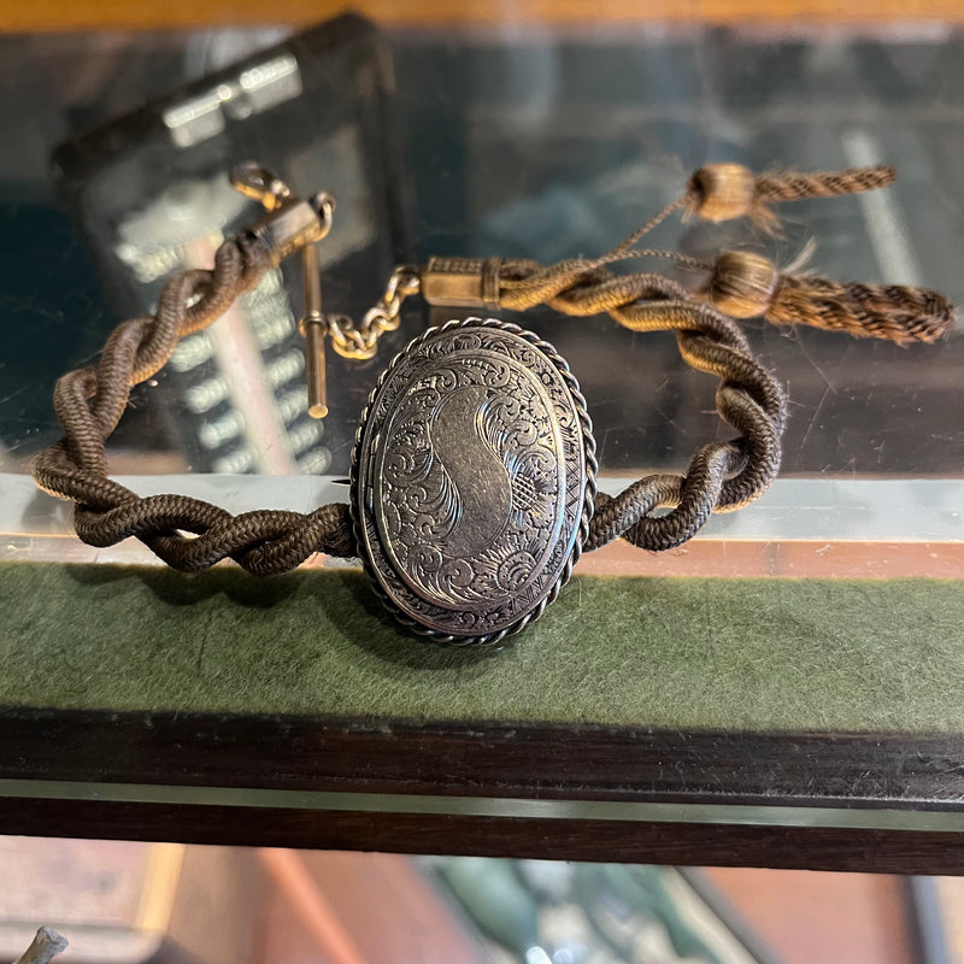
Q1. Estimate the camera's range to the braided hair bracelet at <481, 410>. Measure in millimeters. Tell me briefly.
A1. 197 mm from the camera.

